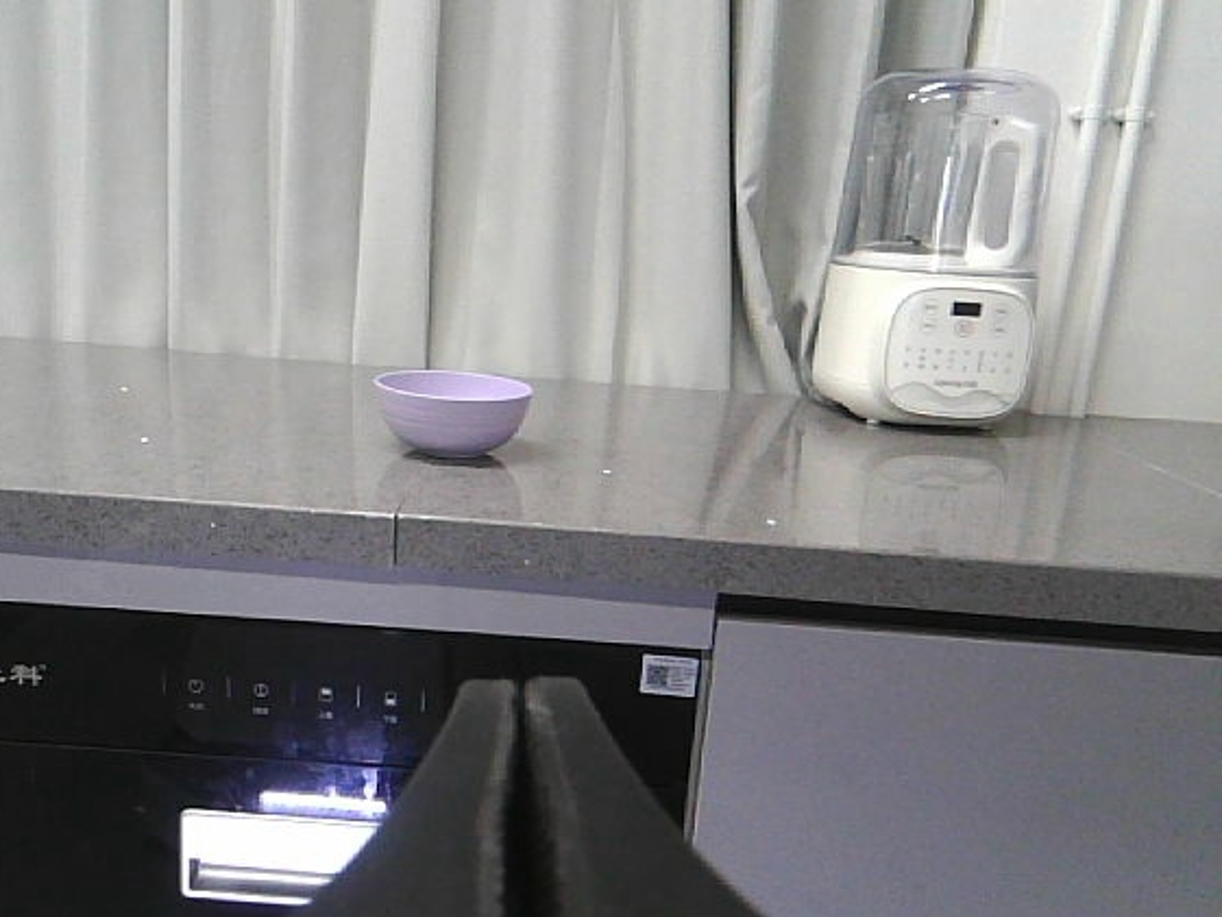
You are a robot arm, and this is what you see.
[request] Can you tell me if the white blender is narrow enough for a gripper that opens to 40 cm?
[reply] Yep.
[request] I need the small lavender plastic bowl located at (445,412) at the white blender. Do I move it left or right in the picture?
[reply] right
